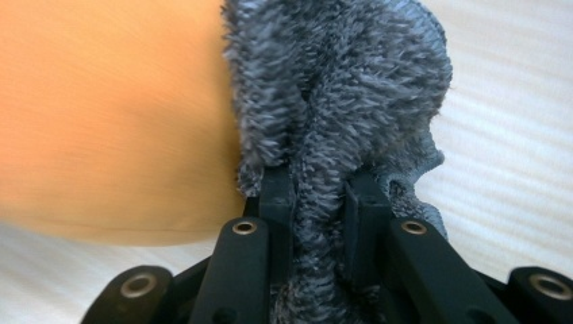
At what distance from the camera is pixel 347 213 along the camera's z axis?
0.082m

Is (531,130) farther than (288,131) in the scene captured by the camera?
Yes

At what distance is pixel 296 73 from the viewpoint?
0.088m

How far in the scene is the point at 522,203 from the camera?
5.91 inches

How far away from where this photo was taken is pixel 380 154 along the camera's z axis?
92mm

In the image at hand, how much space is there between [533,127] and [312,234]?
0.158 m

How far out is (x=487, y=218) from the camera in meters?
0.148

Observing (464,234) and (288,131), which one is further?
(464,234)

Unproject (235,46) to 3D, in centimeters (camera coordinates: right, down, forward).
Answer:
(-1.4, -3.2, 8.2)

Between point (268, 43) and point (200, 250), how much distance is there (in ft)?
0.351

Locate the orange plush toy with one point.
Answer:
(115, 114)

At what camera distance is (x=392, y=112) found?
0.275 ft

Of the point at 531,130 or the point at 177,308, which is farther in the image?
the point at 531,130

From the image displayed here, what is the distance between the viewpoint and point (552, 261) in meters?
0.140

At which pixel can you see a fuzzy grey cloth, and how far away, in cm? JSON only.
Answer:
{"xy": [338, 81], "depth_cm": 8.4}

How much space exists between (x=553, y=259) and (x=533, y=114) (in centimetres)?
8.0

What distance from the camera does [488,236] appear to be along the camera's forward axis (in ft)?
0.477

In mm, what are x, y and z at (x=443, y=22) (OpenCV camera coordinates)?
(104, -92, 192)

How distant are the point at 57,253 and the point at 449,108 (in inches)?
9.01
